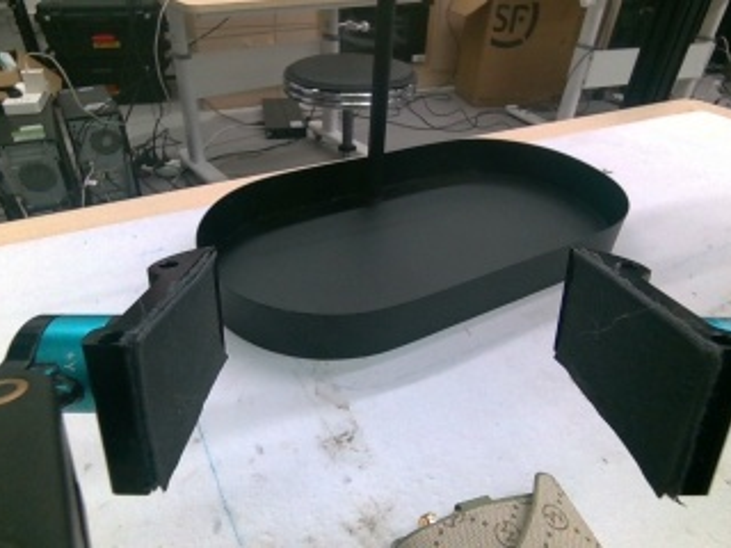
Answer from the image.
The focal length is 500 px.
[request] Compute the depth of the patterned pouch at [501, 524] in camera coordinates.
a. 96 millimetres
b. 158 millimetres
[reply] b
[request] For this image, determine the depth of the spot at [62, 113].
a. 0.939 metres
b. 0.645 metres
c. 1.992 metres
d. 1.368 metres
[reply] d
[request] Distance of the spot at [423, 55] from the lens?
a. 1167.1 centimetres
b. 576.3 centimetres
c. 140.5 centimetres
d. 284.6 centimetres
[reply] d
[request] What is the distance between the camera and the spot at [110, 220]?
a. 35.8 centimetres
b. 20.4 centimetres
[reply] a
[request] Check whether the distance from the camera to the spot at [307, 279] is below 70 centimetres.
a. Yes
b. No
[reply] a
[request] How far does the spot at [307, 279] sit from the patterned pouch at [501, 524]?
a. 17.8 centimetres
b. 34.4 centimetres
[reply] a
